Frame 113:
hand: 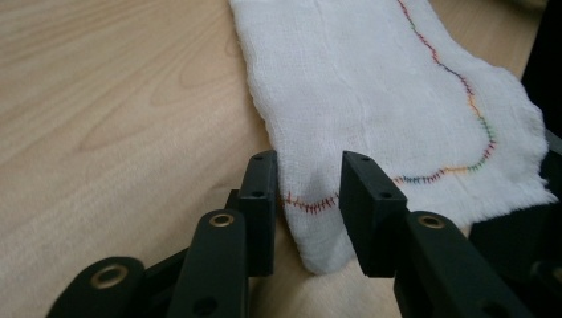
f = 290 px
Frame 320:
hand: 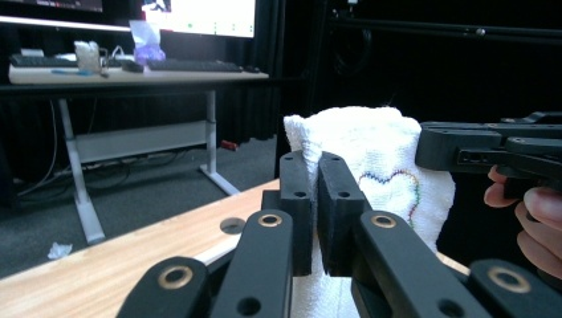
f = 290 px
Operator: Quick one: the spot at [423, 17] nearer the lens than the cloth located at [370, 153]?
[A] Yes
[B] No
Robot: [B] No
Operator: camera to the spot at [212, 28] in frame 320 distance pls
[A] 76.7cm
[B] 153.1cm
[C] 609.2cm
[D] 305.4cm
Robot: [B] 153.1cm
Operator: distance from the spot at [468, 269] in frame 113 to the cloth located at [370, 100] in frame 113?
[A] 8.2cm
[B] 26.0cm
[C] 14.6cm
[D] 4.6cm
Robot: [C] 14.6cm
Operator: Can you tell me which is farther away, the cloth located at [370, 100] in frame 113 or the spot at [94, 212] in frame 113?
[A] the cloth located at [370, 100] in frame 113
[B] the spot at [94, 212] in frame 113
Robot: [A] the cloth located at [370, 100] in frame 113
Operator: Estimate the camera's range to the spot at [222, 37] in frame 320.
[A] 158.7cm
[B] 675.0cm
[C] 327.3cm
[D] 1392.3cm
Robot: [A] 158.7cm
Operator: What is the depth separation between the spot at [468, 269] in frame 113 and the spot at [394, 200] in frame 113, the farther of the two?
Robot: 2.0cm
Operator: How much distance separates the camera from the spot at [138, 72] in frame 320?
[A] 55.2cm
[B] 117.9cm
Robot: [B] 117.9cm
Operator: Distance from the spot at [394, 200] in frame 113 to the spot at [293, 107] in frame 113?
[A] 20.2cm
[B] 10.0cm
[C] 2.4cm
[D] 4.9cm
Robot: [B] 10.0cm
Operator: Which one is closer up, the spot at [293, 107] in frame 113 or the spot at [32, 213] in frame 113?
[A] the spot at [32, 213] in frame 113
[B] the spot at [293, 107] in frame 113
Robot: [A] the spot at [32, 213] in frame 113
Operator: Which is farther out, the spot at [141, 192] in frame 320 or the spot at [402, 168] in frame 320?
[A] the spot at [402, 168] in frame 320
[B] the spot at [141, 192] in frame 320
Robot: [B] the spot at [141, 192] in frame 320
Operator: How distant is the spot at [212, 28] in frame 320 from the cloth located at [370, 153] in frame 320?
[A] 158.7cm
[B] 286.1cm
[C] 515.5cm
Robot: [A] 158.7cm
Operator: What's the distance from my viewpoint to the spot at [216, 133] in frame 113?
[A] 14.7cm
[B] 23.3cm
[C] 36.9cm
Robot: [A] 14.7cm
